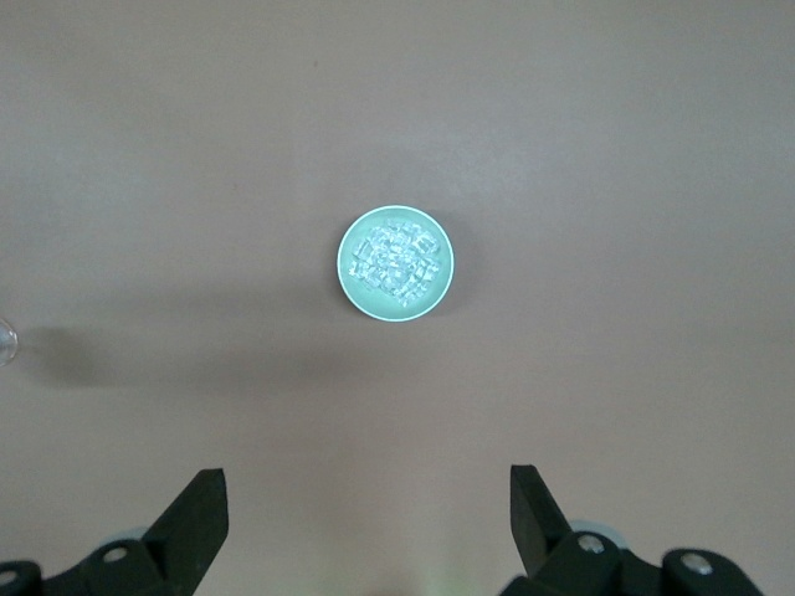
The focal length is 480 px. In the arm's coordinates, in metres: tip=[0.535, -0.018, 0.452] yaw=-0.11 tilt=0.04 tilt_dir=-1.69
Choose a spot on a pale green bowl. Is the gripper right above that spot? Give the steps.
Pale green bowl: at (370, 301)
Where the gripper would land: (388, 294)
Error right in the image ≈ -0.021 m
Error up in the image ≈ -0.005 m
Image right, in the arm's axes = (cos(yaw), sin(yaw)) = (cos(-0.11), sin(-0.11)) = (0.994, -0.110)
Image up, in the arm's axes = (-sin(yaw), cos(yaw)) = (0.110, 0.994)
Move = error right × image right + error up × image up = -0.021 × (0.994, -0.110) + (-0.005) × (0.110, 0.994) = (-0.021, -0.003) m
New position = tip + move = (0.535, -0.018) + (-0.021, -0.003) = (0.514, -0.021) m
Length of the move = √((-0.021)² + (-0.003)²) = 0.021 m
Lined up (within 0.02 m)? 0.021 ≥ 0.02, so no
